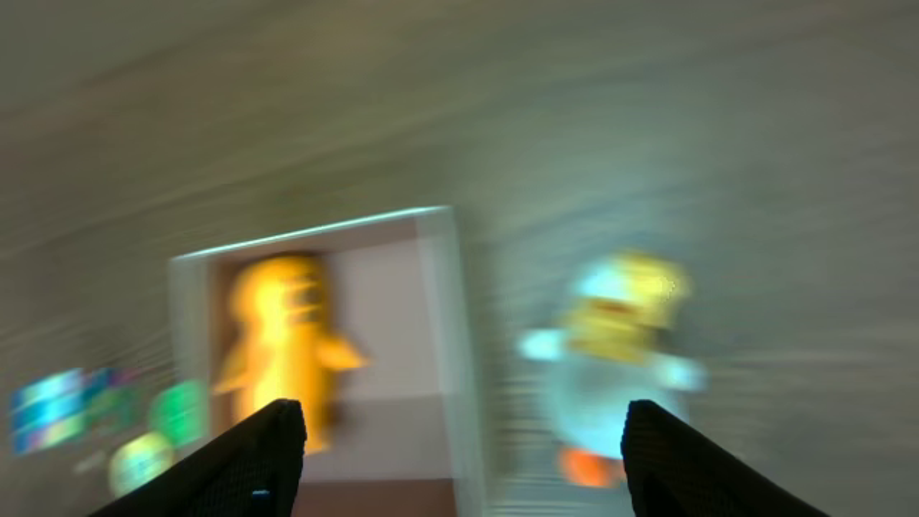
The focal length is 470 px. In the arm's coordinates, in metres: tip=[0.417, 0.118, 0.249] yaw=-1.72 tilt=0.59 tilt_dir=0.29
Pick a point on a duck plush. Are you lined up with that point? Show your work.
Duck plush: pixel (610, 368)
Where the gripper would land: (551, 339)
Gap right in the picture ≈ 0.039 m
Gap up in the picture ≈ -0.015 m
Picture right, in the arm's axes = (cos(yaw), sin(yaw)) = (cos(-1.72), sin(-1.72)) = (-0.149, -0.989)
Picture up, in the arm's axes = (-sin(yaw), cos(yaw)) = (0.989, -0.149)
Move = gap right × picture right + gap up × picture up = 0.039 × (-0.149, -0.989) + (-0.015) × (0.989, -0.149) = (-0.021, -0.036) m
Target = tip + move = (0.417, 0.118) + (-0.021, -0.036) = (0.396, 0.082) m
Length of the move = √((-0.021)² + (-0.036)²) = 0.042 m
Lined up (within 0.02 m)? 0.042 ≥ 0.02, so no
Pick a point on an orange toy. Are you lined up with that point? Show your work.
Orange toy: pixel (285, 358)
Where the gripper would land: (551, 339)
Gap right in the picture ≈ -0.183 m
Gap up in the picture ≈ -0.015 m
Picture right, in the arm's axes = (cos(yaw), sin(yaw)) = (cos(-1.72), sin(-1.72)) = (-0.149, -0.989)
Picture up, in the arm's axes = (-sin(yaw), cos(yaw)) = (0.989, -0.149)
Move = gap right × picture right + gap up × picture up = -0.183 × (-0.149, -0.989) + (-0.015) × (0.989, -0.149) = (0.012, 0.183) m
Target = tip + move = (0.417, 0.118) + (0.012, 0.183) = (0.429, 0.301) m
Length of the move = √(0.012² + 0.183²) = 0.183 m
Lined up (within 0.02 m)? 0.183 ≥ 0.02, so no
